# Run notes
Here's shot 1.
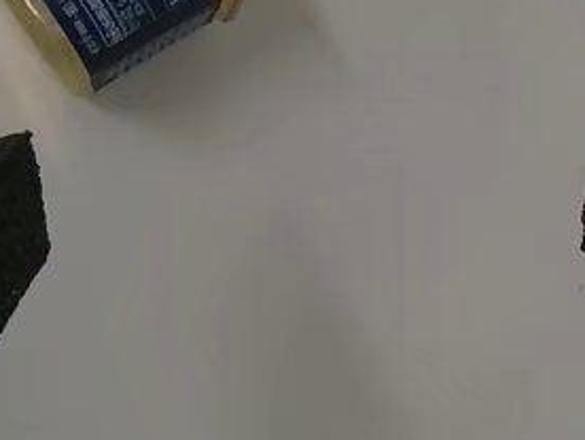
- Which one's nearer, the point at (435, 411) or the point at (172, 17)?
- The point at (172, 17)
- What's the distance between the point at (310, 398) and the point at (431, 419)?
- Approximately 0.042 meters
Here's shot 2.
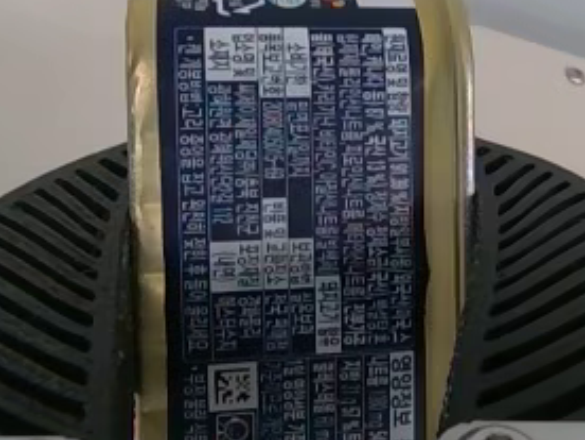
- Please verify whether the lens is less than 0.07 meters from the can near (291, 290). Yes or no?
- No
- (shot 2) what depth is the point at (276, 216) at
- Approximately 0.109 meters
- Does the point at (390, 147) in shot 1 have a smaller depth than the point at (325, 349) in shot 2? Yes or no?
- No
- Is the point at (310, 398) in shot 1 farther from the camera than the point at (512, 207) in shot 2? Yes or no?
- Yes
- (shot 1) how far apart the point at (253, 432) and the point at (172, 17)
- Approximately 0.125 meters
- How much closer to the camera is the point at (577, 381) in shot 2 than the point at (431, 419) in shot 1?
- 0.195 meters
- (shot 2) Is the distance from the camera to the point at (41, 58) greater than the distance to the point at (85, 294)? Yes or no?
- Yes
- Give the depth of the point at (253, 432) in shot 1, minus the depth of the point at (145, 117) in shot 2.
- 0.152 meters
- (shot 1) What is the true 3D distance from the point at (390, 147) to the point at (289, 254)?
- Approximately 0.050 meters
